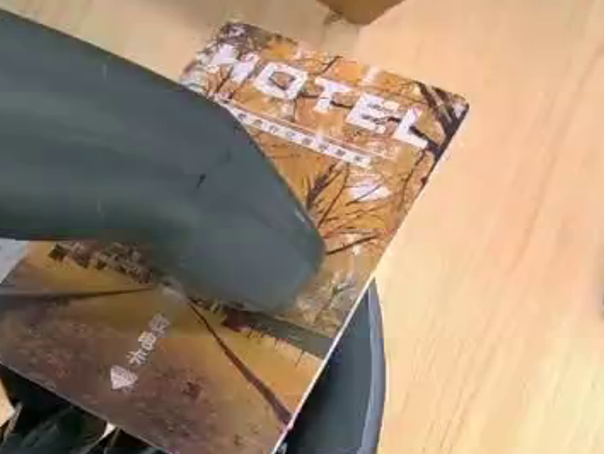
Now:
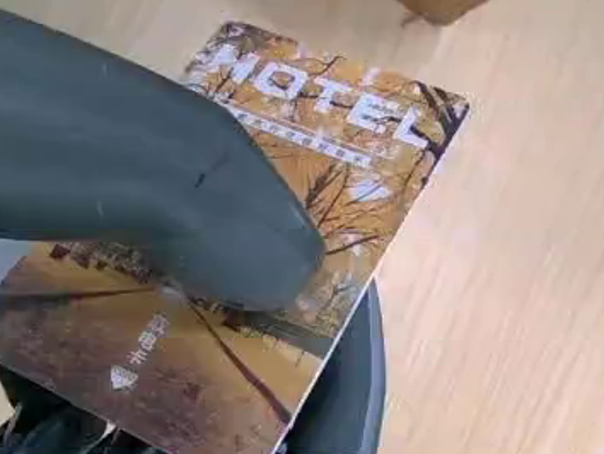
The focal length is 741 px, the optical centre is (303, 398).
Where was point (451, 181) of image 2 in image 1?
hidden
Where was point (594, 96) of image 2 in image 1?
[509, 91]
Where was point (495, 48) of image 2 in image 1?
[413, 47]
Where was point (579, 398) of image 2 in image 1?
[504, 376]
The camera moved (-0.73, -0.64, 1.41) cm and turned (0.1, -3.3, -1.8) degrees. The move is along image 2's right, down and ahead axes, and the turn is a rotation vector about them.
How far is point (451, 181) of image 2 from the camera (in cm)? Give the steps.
Same point in image 1: hidden, so can't triangulate
Depth ≈ 28.2 cm
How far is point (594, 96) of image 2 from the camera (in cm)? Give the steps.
Same point in image 1: (509, 91)
Lens distortion: small
Corrected for the turn = (509, 91) rotated by (-0.1, 3.3, 1.8) degrees = (565, 94)
Parallax in x = 565 − 594 = -29 px
Pixels from centre = 565 − 303 = 262 px
Depth = (focal length × move right − pixels from centre × move ahead) / parallax = (741 × (-0.73) − 262 × 1.41) / (-29) = (-540.93 − 369.42) / (-29) = -910.35 / (-29) = 31.4 cm
